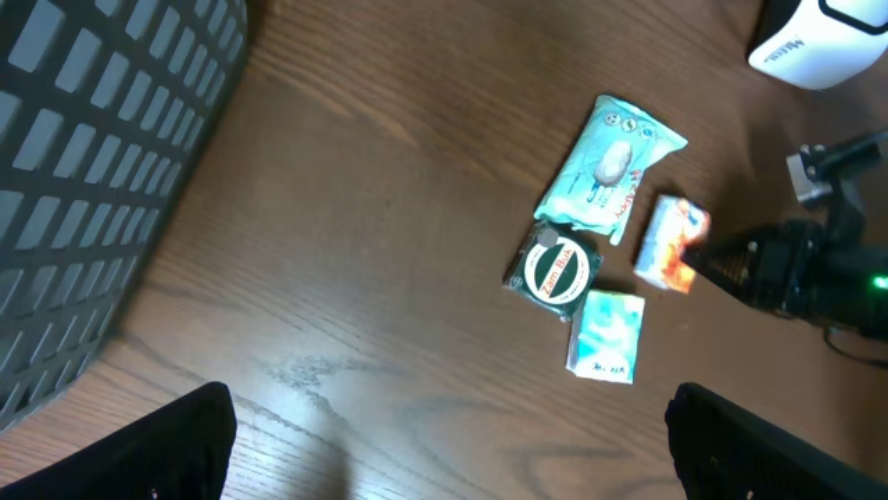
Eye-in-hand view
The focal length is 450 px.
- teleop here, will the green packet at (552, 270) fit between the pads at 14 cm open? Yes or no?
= yes
